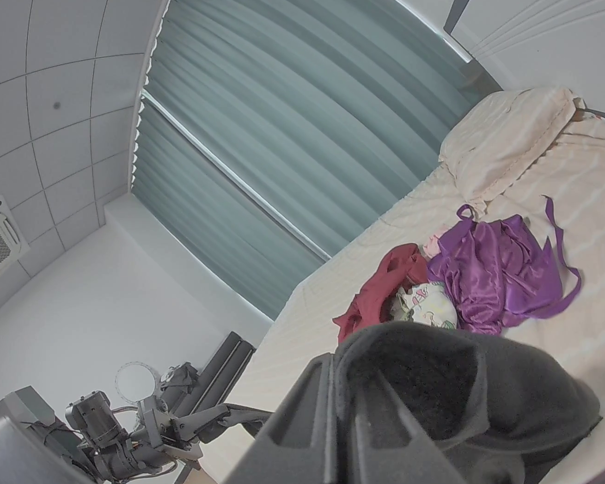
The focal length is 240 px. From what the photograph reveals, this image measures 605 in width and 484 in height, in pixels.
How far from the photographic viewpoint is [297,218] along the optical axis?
6.881 ft

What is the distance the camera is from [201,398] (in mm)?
2221

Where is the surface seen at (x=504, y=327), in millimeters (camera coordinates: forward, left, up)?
(280, -308, -137)

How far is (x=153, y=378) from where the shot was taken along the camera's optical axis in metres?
2.37

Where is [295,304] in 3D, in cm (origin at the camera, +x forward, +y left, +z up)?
(167.3, 5.7, -44.0)

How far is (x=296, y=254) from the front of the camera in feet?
7.71

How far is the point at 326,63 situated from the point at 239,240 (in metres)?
1.91

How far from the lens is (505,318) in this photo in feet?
0.91

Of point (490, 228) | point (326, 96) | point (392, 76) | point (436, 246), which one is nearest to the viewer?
point (490, 228)

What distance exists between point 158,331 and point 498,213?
10.987 ft

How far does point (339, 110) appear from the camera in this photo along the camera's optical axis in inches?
56.27

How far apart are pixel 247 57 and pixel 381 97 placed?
101.7cm

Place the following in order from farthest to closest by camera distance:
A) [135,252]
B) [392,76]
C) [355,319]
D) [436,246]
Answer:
[135,252]
[392,76]
[355,319]
[436,246]

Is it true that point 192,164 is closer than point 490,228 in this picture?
No

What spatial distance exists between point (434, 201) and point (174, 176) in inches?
103.60

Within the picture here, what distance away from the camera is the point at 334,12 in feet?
3.55

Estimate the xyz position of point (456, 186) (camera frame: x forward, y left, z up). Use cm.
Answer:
(66.3, -49.8, 18.0)

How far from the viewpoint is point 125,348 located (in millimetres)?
2383

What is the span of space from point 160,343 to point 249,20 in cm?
332.8

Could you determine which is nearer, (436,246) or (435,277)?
(435,277)

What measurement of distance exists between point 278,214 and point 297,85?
108.6 centimetres

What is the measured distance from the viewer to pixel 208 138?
6.565 ft

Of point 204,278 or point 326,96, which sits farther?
point 204,278
